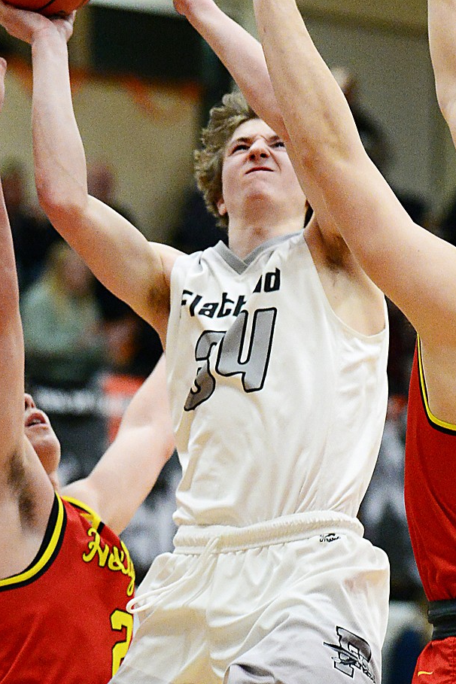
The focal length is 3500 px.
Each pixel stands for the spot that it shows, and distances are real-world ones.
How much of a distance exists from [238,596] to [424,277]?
1257mm

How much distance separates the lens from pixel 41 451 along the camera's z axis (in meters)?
9.36

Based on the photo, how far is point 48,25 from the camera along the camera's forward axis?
360 inches

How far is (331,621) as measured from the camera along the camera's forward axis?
26.1 ft

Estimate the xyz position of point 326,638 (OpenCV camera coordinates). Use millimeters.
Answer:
(222, 669, 7870)

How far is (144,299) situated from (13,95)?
65.2 feet

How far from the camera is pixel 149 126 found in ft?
101

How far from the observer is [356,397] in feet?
27.9

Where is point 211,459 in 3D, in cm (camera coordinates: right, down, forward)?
(-4, 29, 853)

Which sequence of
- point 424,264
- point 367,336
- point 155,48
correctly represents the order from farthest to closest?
point 155,48 → point 367,336 → point 424,264

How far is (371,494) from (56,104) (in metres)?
13.0

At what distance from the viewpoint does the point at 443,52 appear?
342 inches

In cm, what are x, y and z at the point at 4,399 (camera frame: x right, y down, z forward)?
(-54, 14, 852)

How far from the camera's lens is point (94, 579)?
893 centimetres

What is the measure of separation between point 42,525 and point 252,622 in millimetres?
868

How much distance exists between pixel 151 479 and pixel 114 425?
10.7 m

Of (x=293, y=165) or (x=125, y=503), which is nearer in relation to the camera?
(x=293, y=165)

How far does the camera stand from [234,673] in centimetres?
785

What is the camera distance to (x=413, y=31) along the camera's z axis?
35877 mm

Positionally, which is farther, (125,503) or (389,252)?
(125,503)

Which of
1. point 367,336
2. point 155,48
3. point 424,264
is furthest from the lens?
point 155,48

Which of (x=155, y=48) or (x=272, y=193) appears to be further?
(x=155, y=48)

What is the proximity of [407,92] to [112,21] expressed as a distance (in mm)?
4326
